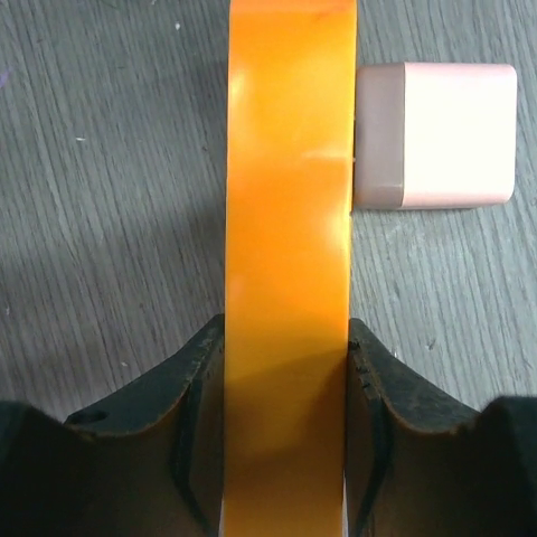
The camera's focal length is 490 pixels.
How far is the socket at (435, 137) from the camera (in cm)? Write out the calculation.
True size: about 4.0 cm
Opposite edges: (435, 63), (435, 207)
Size in pixels = 207 - 63 = 144 px
Depth = focal length * true size / size in pixels = 490 * 4.0 / 144 = 13.6 cm
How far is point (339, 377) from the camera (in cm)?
11.7
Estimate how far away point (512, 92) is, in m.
0.134
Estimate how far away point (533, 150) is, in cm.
16.3
